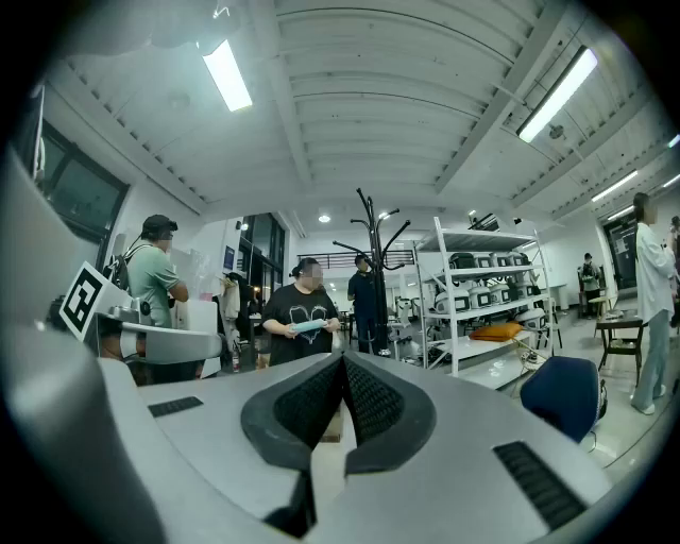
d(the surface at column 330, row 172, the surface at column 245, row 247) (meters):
3.13
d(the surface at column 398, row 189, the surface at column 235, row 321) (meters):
3.77
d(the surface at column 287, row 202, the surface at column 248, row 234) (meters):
2.61
